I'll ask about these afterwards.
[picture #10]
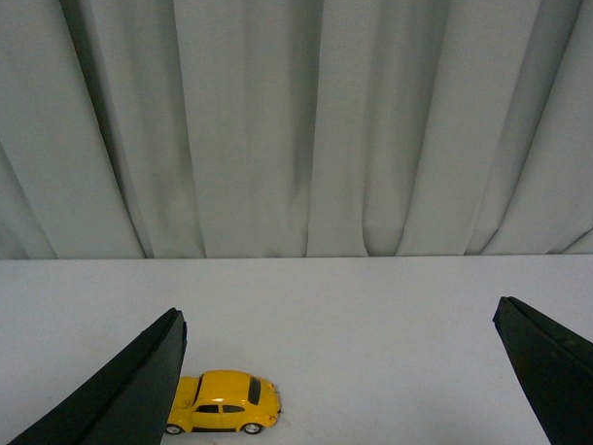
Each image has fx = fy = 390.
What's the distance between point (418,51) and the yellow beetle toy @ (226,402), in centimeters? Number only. 38.8
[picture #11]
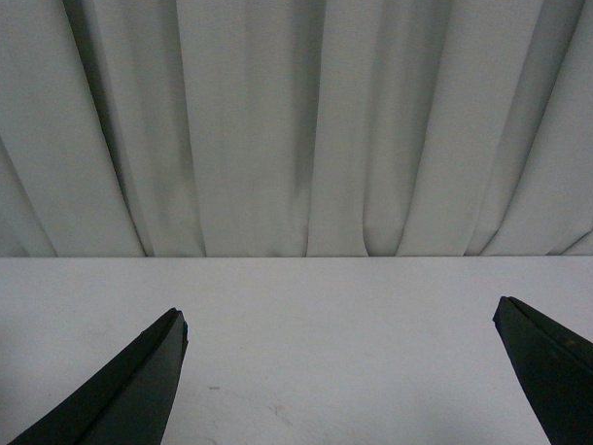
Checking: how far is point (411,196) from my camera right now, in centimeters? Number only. 50.3
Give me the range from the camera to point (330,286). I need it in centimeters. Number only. 51.9
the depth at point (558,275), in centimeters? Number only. 53.9
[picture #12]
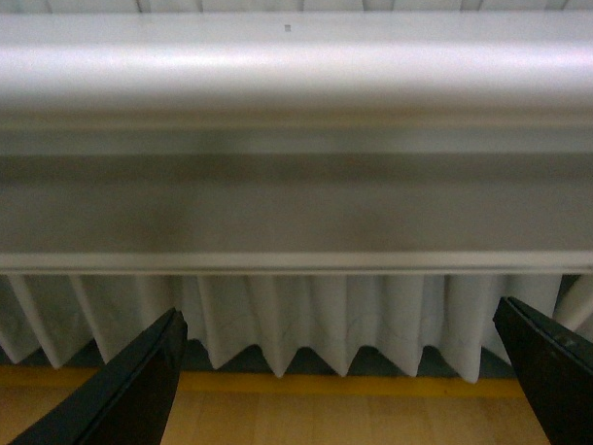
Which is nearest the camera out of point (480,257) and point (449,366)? point (480,257)
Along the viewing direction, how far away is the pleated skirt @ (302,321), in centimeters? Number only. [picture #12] 75.2
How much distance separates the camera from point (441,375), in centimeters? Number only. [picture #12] 78.3
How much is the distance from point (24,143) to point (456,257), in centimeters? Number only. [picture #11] 58.8
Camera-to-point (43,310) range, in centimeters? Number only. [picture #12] 74.3
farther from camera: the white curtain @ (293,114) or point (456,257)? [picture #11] point (456,257)
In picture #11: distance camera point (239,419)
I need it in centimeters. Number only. 35.4
